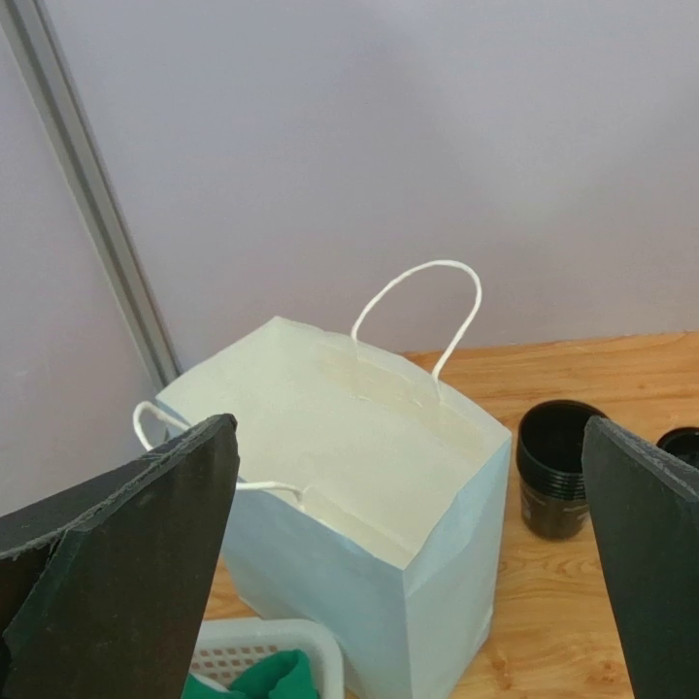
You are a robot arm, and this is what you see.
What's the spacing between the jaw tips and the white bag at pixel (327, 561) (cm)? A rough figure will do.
roughly 25 centimetres
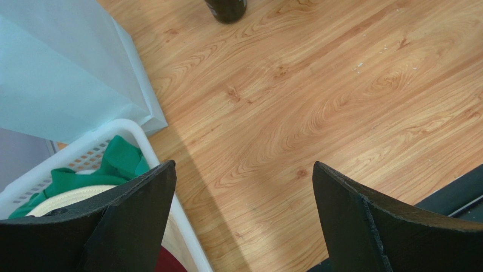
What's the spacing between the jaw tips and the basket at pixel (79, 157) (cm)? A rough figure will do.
roughly 28 centimetres
